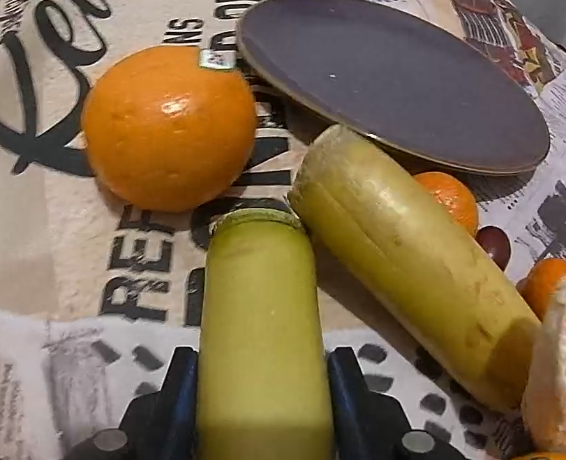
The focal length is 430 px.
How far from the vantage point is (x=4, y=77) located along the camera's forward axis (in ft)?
0.565

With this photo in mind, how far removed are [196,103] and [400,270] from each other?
0.084 m

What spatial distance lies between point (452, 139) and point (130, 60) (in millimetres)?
160

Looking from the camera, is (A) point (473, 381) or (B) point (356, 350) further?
(B) point (356, 350)

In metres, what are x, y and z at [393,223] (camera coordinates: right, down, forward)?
(0.033, -0.002, 0.125)

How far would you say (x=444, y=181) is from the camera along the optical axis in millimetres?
156

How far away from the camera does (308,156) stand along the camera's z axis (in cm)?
13.6

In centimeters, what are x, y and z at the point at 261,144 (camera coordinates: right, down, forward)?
(-0.9, -3.8, 18.7)

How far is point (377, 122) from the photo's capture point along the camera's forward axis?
8.03 inches

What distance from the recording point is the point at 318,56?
0.238 metres

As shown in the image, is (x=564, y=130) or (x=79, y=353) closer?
(x=79, y=353)

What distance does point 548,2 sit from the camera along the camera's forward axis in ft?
5.023

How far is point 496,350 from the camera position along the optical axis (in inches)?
4.44

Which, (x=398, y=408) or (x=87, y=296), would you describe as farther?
(x=87, y=296)

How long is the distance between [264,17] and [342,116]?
0.363ft

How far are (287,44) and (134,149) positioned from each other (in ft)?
0.458

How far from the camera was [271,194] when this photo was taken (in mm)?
172
